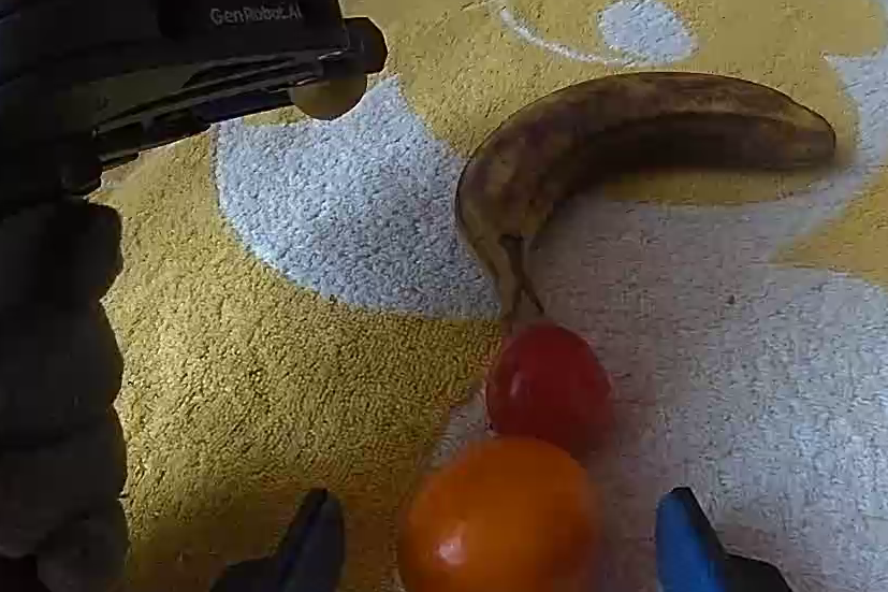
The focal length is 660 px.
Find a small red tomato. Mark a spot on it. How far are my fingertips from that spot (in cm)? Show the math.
Where the fingertips would meet: at (498, 519), depth ≈ 12.9 cm
Small red tomato: at (548, 386), depth ≈ 13.5 cm
Ahead = object depth − fingertip depth = 13.5 − 12.9 = 0.6 cm
Right of the fingertips ≈ 1.0 cm
Down from the fingertips ≈ -2.7 cm
Total distance = √(ahead² + right² + down²) = √(0.6² + 1.0² + (-2.7)²) = 2.9 cm
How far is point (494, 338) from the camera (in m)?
0.17
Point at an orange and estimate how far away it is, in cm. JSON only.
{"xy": [499, 542], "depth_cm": 10.7}
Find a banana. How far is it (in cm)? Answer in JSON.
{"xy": [642, 123], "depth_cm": 18.7}
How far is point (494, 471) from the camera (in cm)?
11.6
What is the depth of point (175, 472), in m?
0.17
